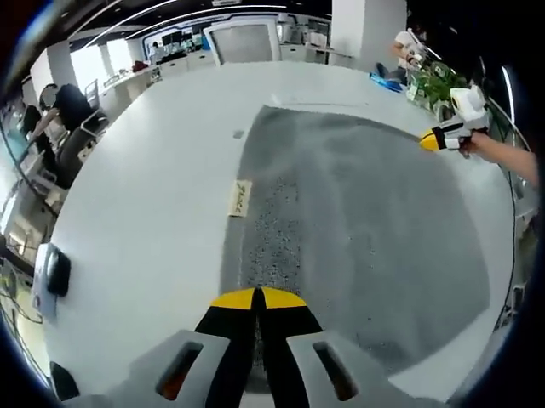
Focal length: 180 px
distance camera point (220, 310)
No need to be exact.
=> Around 3 in.
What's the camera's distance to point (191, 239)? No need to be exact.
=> Around 6 in.
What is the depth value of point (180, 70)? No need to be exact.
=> Around 66 in.
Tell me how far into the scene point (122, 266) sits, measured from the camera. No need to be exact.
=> Around 5 in.
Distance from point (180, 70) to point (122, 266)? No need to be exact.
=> Around 103 in.
